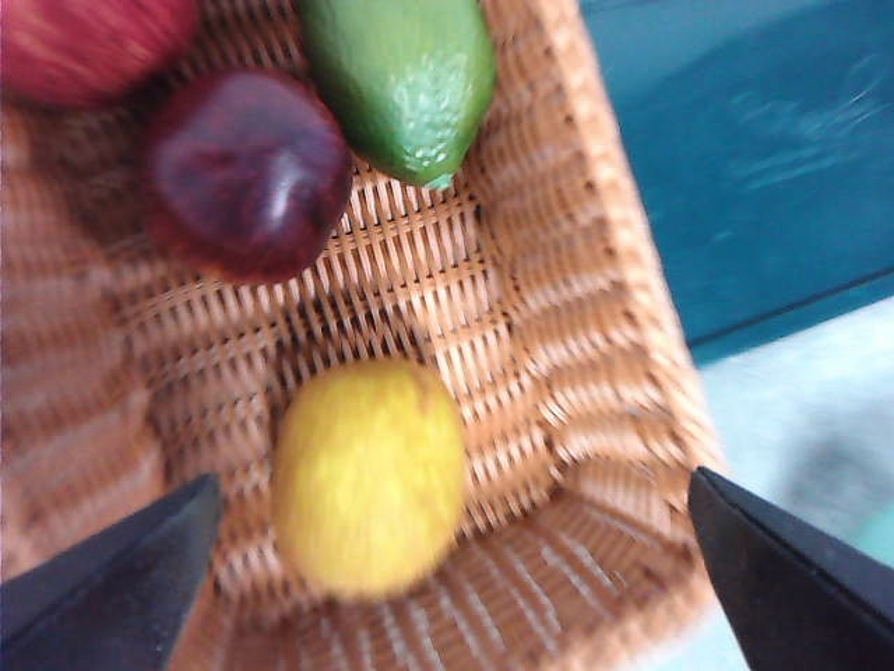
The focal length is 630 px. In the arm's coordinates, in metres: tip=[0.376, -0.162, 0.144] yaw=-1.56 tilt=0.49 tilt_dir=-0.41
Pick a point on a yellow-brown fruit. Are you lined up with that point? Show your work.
Yellow-brown fruit: pixel (368, 475)
Spot straight below the gripper: (417, 458)
Error right in the picture ≈ -0.014 m
Error up in the picture ≈ -0.005 m
Picture right, in the arm's axes = (cos(yaw), sin(yaw)) = (cos(-1.56), sin(-1.56)) = (0.011, -1.000)
Picture up, in the arm's axes = (-sin(yaw), cos(yaw)) = (1.000, 0.011)
Move = error right × picture right + error up × picture up = -0.014 × (0.011, -1.000) + (-0.005) × (1.000, 0.011) = (-0.005, 0.014) m
Goal = tip + move = (0.376, -0.162) + (-0.005, 0.014) = (0.371, -0.148) m
Length of the move = √((-0.005)² + 0.014²) = 0.015 m
Lined up (within 0.02 m)? 0.015 < 0.02, so yes
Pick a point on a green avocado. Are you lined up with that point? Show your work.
Green avocado: pixel (402, 77)
Spot straight below the gripper: (417, 458)
Error right in the picture ≈ -0.006 m
Error up in the picture ≈ 0.108 m
Picture right, in the arm's axes = (cos(yaw), sin(yaw)) = (cos(-1.56), sin(-1.56)) = (0.011, -1.000)
Picture up, in the arm's axes = (-sin(yaw), cos(yaw)) = (1.000, 0.011)
Move = error right × picture right + error up × picture up = -0.006 × (0.011, -1.000) + 0.108 × (1.000, 0.011) = (0.108, 0.007) m
Goal = tip + move = (0.376, -0.162) + (0.108, 0.007) = (0.484, -0.155) m
Length of the move = √(0.108² + 0.007²) = 0.108 m
Lined up (within 0.02 m)? 0.108 ≥ 0.02, so no
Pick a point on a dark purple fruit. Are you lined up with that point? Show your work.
Dark purple fruit: pixel (249, 171)
Spot straight below the gripper: (417, 458)
Error right in the picture ≈ -0.046 m
Error up in the picture ≈ 0.076 m
Picture right, in the arm's axes = (cos(yaw), sin(yaw)) = (cos(-1.56), sin(-1.56)) = (0.011, -1.000)
Picture up, in the arm's axes = (-sin(yaw), cos(yaw)) = (1.000, 0.011)
Move = error right × picture right + error up × picture up = -0.046 × (0.011, -1.000) + 0.076 × (1.000, 0.011) = (0.075, 0.047) m
Goal = tip + move = (0.376, -0.162) + (0.075, 0.047) = (0.451, -0.115) m
Length of the move = √(0.075² + 0.047²) = 0.089 m
Lined up (within 0.02 m)? 0.089 ≥ 0.02, so no
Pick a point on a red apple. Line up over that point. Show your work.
Red apple: pixel (84, 42)
Spot straight below the gripper: (417, 458)
Error right in the picture ≈ -0.087 m
Error up in the picture ≈ 0.107 m
Picture right, in the arm's axes = (cos(yaw), sin(yaw)) = (cos(-1.56), sin(-1.56)) = (0.011, -1.000)
Picture up, in the arm's axes = (-sin(yaw), cos(yaw)) = (1.000, 0.011)
Move = error right × picture right + error up × picture up = -0.087 × (0.011, -1.000) + 0.107 × (1.000, 0.011) = (0.106, 0.088) m
Goal = tip + move = (0.376, -0.162) + (0.106, 0.088) = (0.482, -0.074) m
Length of the move = √(0.106² + 0.088²) = 0.138 m
Lined up already (within 0.02 m)? 0.138 ≥ 0.02, so no
